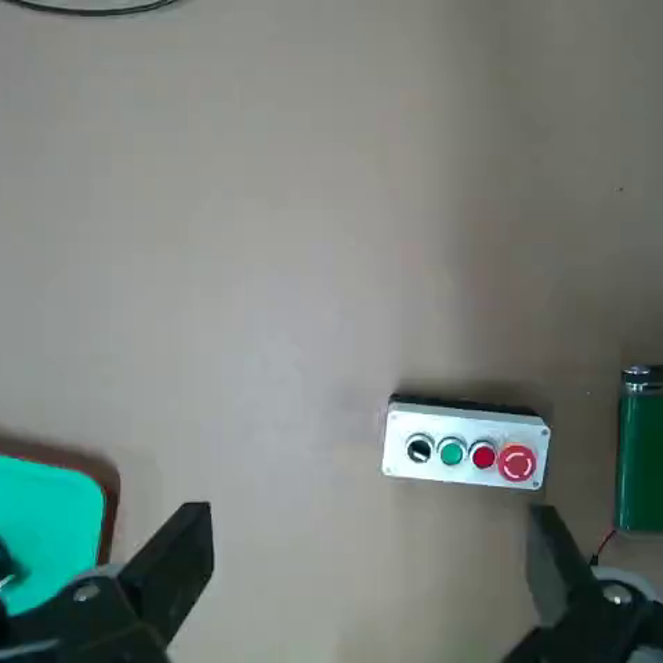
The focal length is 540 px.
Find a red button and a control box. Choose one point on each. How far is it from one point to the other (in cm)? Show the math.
Red button: pixel (517, 462), depth ≈ 54.1 cm
Control box: pixel (437, 441), depth ≈ 55.4 cm
Gap in the image plane ≈ 8.2 cm
Depth gap = 55.4 - 54.1 = 1.3 cm
Straight-line distance = √(gap in the image plane² + depth gap²) = √(8.2² + 1.3²) = 8.3 cm
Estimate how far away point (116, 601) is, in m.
0.095
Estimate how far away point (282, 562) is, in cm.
64.8
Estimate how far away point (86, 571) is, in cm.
62.4
